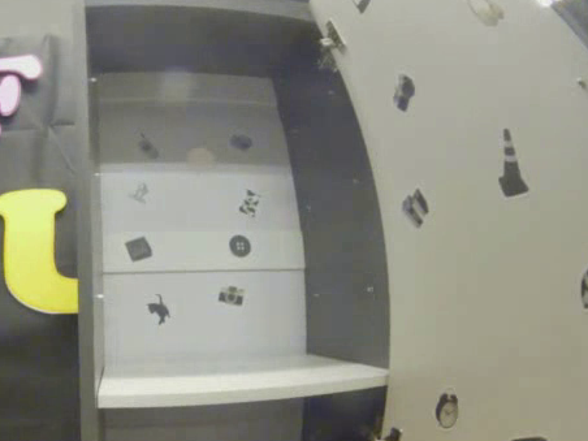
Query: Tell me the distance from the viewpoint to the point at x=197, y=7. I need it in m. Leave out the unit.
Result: 0.566
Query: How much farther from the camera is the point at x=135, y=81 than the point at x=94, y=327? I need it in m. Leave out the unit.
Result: 0.436
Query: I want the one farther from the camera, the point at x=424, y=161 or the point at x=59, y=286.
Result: point at x=59, y=286
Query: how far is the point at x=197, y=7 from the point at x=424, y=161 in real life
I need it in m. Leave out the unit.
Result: 0.407
